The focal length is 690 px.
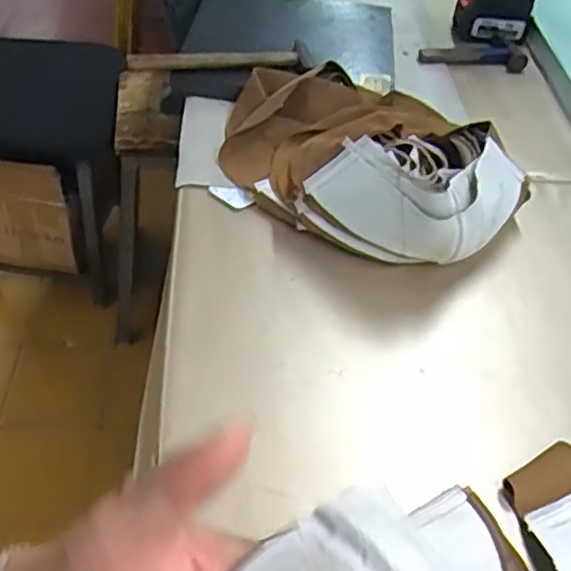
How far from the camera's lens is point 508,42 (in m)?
1.077

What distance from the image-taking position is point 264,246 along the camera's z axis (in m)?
0.713

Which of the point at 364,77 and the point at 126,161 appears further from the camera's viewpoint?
the point at 126,161

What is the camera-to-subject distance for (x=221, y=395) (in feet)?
1.963

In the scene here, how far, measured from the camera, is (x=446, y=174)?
717 mm

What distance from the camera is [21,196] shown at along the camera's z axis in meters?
1.303

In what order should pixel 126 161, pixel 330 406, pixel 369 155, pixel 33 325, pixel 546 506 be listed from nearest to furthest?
pixel 546 506
pixel 330 406
pixel 369 155
pixel 126 161
pixel 33 325

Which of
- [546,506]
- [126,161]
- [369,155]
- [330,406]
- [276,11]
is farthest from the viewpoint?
[126,161]

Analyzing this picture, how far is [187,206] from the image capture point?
2.460 ft

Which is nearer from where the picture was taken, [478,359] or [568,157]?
[478,359]

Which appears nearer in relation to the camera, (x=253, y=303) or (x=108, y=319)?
(x=253, y=303)

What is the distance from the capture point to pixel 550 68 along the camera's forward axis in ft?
3.455

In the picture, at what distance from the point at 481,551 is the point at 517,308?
0.282 m

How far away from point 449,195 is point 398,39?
50.0cm

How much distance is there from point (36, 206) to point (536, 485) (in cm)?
107.5

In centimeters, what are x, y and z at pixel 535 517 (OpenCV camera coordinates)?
(19.2, 17.8, 53.4)

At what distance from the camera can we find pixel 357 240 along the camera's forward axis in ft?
2.285

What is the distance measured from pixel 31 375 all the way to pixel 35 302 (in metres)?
0.163

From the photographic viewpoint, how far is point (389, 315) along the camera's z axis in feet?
2.210

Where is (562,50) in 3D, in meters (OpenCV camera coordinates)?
(0.551, -0.467, 1.362)

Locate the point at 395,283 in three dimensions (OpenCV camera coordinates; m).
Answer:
(0.113, -0.002, 0.705)

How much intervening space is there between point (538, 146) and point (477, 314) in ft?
1.278

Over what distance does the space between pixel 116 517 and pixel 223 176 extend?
2.039ft
